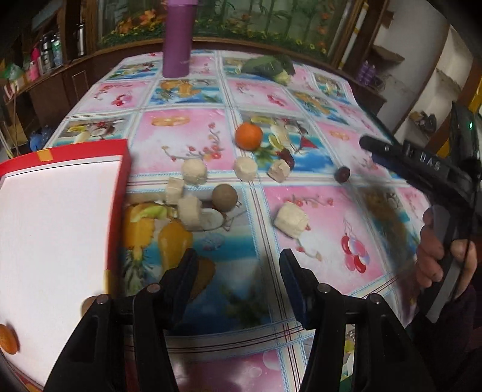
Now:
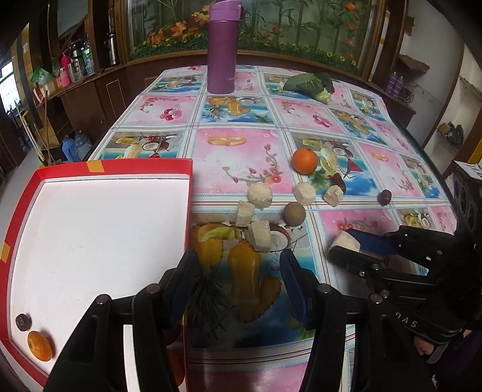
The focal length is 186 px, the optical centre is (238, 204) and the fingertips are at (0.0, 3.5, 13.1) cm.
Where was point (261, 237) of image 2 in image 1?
[189, 214]
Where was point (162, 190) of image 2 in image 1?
[97, 173]
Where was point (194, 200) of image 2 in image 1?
[129, 180]
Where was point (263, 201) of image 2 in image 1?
[195, 177]
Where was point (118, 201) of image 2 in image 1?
[62, 187]
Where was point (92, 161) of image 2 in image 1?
[42, 150]
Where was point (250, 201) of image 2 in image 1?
[184, 178]
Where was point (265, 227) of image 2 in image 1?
[194, 205]
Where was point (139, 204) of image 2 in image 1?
[79, 188]
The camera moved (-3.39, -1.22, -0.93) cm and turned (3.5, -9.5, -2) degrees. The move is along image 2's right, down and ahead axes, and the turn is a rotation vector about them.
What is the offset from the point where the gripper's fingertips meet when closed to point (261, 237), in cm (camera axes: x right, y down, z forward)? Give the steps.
In image 1: (189, 214)
Lens distortion: small
Corrected for the turn = (189, 214) rotated by (-3.5, 9.5, 2) degrees = (220, 224)
Shift in x = 220 - 261 = -41 px
Pixels from centre = 220 - 238 = -18 px
Depth = (focal length * move right - pixels from centre * move ahead) / shift = (186 * (-3.39) - (-18) * (-0.93)) / (-41) = (-630.54 - 16.74) / (-41) = -647.28 / (-41) = 15.8 cm
Right of the camera = (x - centre x) * depth / focal length = (261 - 238) * 15.8 / 186 = 2.0 cm
Down from the camera = (y - centre y) * depth / focal length = (237 - 204) * 15.8 / 186 = 2.8 cm
From the fingertips = (right, down, depth) - fingertips = (2.0, 2.8, 15.8) - (0.0, 3.5, 13.1) = (2.0, -0.7, 2.7) cm
Is that point where the fingertips would close? no
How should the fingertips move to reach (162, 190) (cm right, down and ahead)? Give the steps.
In image 1: (97, 173)
Lens distortion: too large to triangulate
Estimated depth: about 18.7 cm
Right of the camera: about -8.1 cm
Down from the camera: about -1.4 cm
From the fingertips = (right, down, depth) - fingertips = (-8.1, -1.4, 18.7) - (0.0, 3.5, 13.1) = (-8.1, -4.9, 5.6) cm
Is that point where the fingertips would close? no
